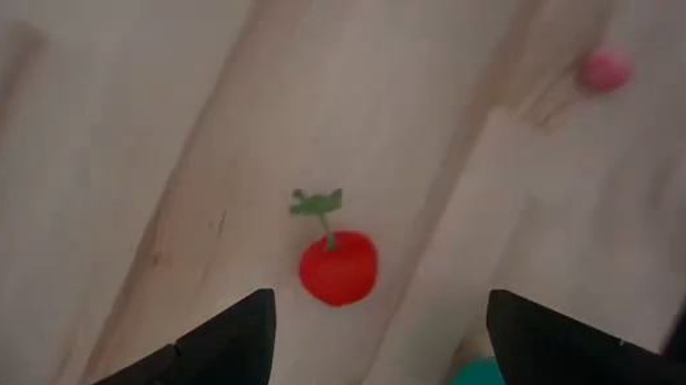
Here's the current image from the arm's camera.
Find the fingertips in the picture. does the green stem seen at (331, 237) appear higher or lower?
Higher
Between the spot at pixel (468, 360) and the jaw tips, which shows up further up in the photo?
The jaw tips
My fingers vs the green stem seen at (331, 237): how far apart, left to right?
Left by 1.7 cm
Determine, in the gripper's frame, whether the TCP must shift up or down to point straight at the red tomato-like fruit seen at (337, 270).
Down
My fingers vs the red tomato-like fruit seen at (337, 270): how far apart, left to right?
Left by 1.4 cm
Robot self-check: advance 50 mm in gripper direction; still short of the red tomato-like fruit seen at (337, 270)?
Yes
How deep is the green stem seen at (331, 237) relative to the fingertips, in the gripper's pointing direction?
9.8 cm
